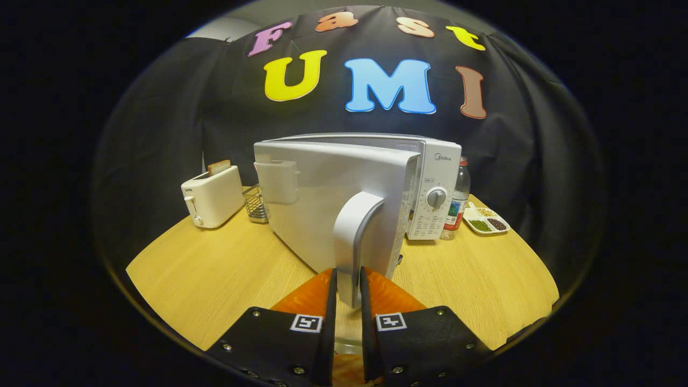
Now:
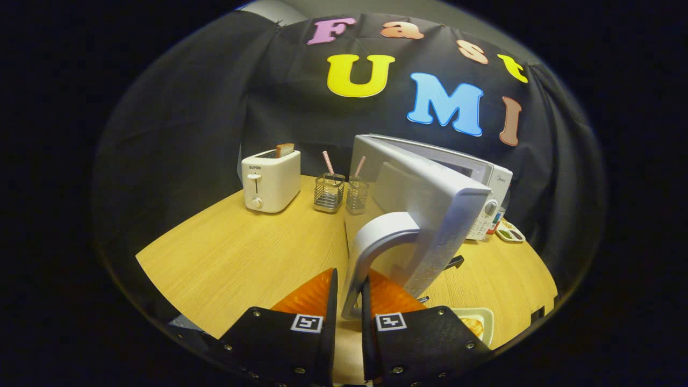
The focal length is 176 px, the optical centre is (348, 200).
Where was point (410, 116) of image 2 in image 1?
[349, 106]
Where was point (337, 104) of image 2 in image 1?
[277, 110]
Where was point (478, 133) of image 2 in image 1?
[432, 110]
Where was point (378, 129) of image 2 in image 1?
[317, 127]
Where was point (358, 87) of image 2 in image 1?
[293, 88]
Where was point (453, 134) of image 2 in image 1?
[402, 116]
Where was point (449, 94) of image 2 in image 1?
[390, 74]
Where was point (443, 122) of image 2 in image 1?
[386, 106]
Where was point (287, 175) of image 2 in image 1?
[222, 191]
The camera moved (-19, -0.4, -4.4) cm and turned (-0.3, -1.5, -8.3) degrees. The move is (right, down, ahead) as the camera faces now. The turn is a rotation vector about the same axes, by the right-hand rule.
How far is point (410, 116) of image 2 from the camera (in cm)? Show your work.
Same point in image 1: (349, 106)
Lens distortion: too large to triangulate
Estimated depth ≈ 64.8 cm
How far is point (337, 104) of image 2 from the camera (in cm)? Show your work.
Same point in image 1: (277, 110)
Lens distortion: too large to triangulate
Estimated depth ≈ 69.7 cm
